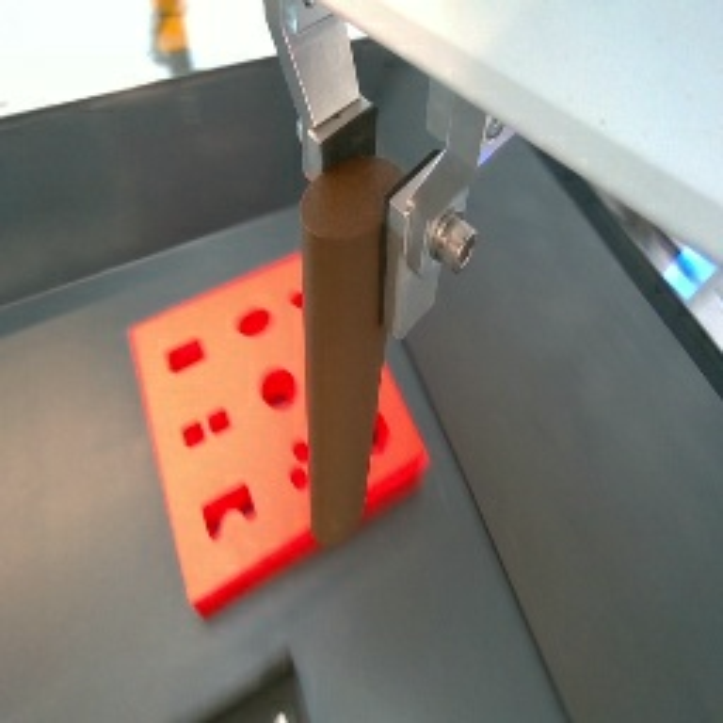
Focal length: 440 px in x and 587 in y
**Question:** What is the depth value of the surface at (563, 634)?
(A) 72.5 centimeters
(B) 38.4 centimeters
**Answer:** B

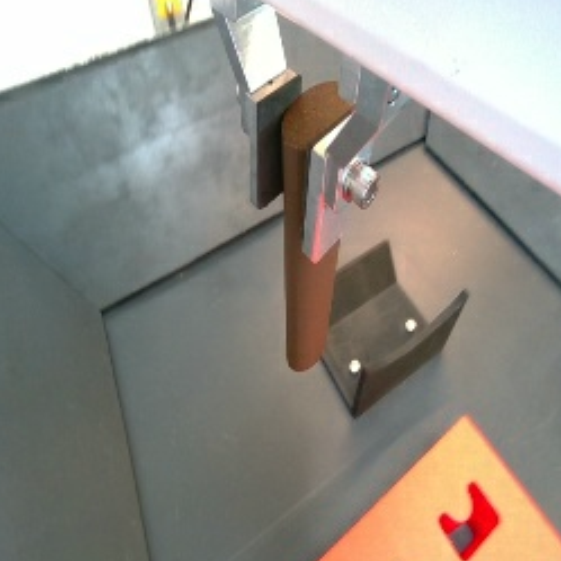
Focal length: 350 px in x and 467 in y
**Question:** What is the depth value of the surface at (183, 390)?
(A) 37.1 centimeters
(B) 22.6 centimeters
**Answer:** A

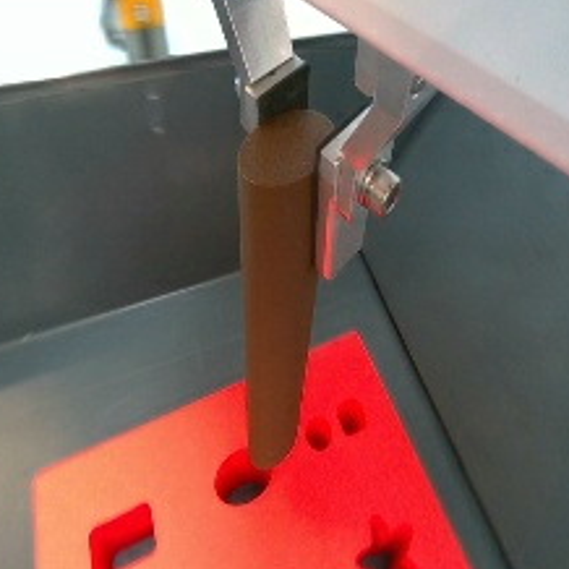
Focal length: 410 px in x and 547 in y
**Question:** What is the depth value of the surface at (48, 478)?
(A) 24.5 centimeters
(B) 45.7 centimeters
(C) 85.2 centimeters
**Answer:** A

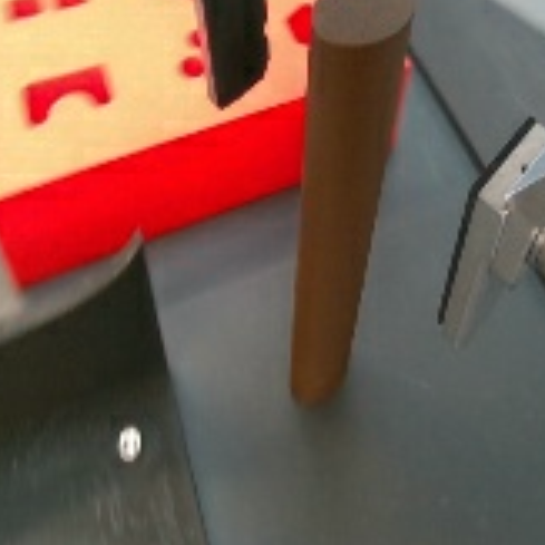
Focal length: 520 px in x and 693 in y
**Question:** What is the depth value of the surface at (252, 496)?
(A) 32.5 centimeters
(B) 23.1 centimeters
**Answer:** B

